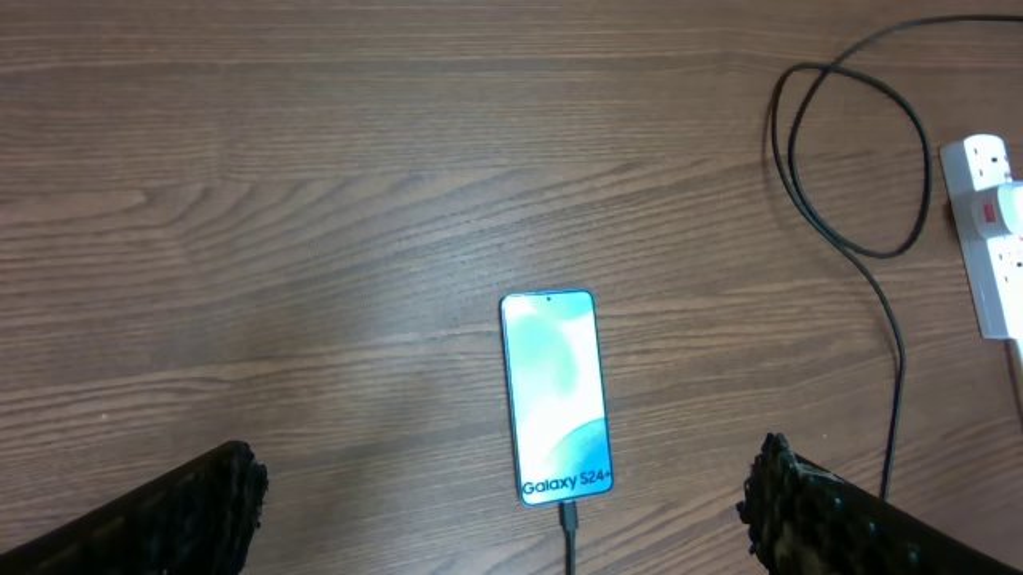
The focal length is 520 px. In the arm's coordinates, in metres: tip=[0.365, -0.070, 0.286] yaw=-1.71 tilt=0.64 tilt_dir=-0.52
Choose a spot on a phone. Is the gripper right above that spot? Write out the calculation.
Phone: pixel (549, 318)
Spot straight below the gripper: (403, 386)
Offset right in the image ~ 0.107 m
Offset up in the image ~ 0.051 m
Image right, in the arm's axes = (cos(yaw), sin(yaw)) = (cos(-1.71), sin(-1.71)) = (-0.139, -0.990)
Image up, in the arm's axes = (-sin(yaw), cos(yaw)) = (0.990, -0.139)
Move = offset right * image right + offset up * image up = 0.107 * (-0.139, -0.990) + 0.051 * (0.990, -0.139) = (0.036, -0.113) m
Target = tip + move = (0.365, -0.070) + (0.036, -0.113) = (0.401, -0.183) m
Length of the move = sqrt(0.036**2 + (-0.113)**2) = 0.119 m
Lined up (within 0.02 m)? 0.119 >= 0.02, so no
